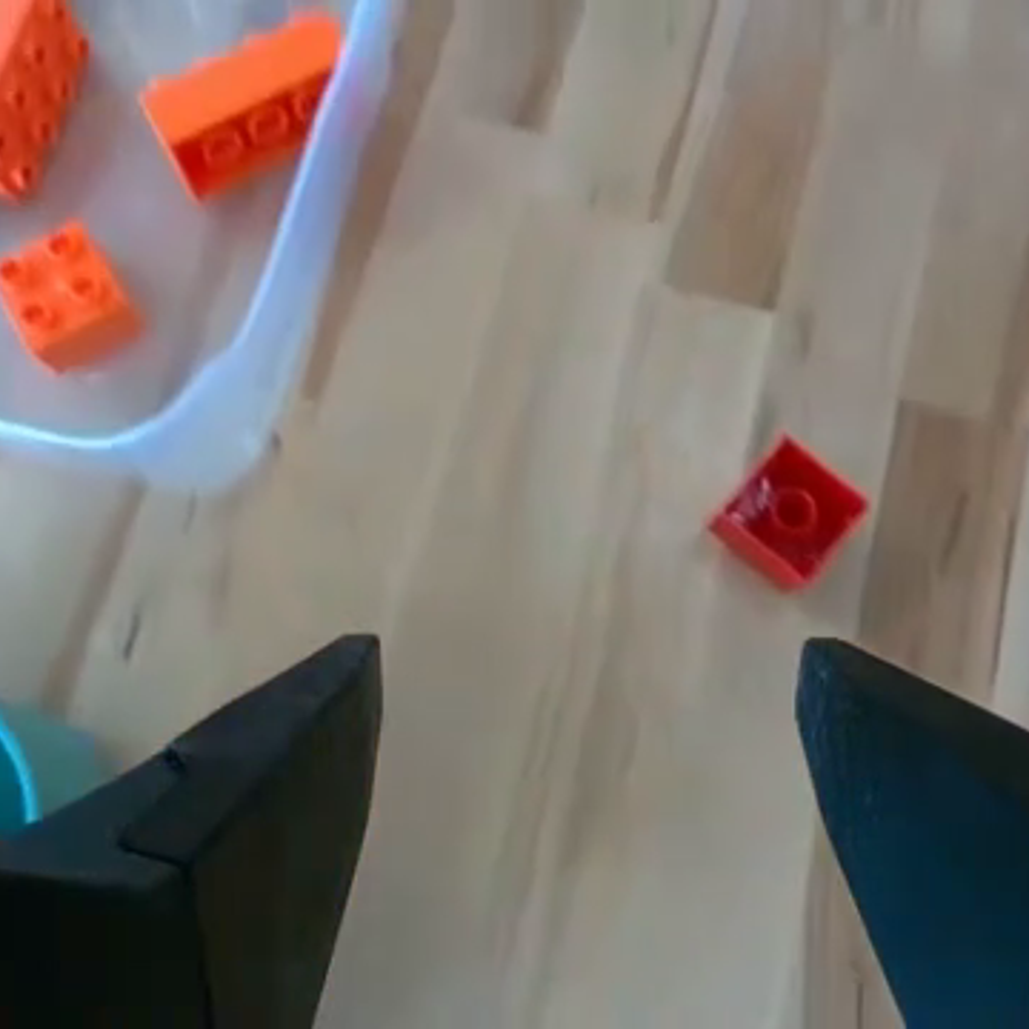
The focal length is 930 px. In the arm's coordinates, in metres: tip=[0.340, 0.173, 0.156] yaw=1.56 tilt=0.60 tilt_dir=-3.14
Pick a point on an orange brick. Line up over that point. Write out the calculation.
Orange brick: pixel (235, 110)
Going straight down, the gripper lands at: (567, 733)
Gap right in the image ≈ -0.098 m
Gap up in the image ≈ 0.183 m
Image right, in the arm's axes = (cos(yaw), sin(yaw)) = (cos(1.56), sin(1.56)) = (0.011, 1.000)
Image up, in the arm's axes = (-sin(yaw), cos(yaw)) = (-1.000, 0.011)
Move = gap right * image right + gap up * image up = -0.098 * (0.011, 1.000) + 0.183 * (-1.000, 0.011) = (-0.184, -0.096) m
Goal = tip + move = (0.340, 0.173) + (-0.184, -0.096) = (0.156, 0.077) m
Length of the move = sqrt((-0.184)^2 + (-0.096)^2) = 0.208 m
Lined up before the move (within 0.02 m)? 0.208 >= 0.02, so no
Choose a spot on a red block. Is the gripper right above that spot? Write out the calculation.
Red block: pixel (793, 513)
Going straight down, the gripper lands at: (567, 733)
Gap right in the image ≈ 0.067 m
Gap up in the image ≈ 0.063 m
Image right, in the arm's axes = (cos(yaw), sin(yaw)) = (cos(1.56), sin(1.56)) = (0.011, 1.000)
Image up, in the arm's axes = (-sin(yaw), cos(yaw)) = (-1.000, 0.011)
Move = gap right * image right + gap up * image up = 0.067 * (0.011, 1.000) + 0.063 * (-1.000, 0.011) = (-0.062, 0.068) m
Goal = tip + move = (0.340, 0.173) + (-0.062, 0.068) = (0.278, 0.241) m
Length of the move = sqrt((-0.062)^2 + 0.068^2) = 0.092 m
Lined up (within 0.02 m)? 0.092 >= 0.02, so no
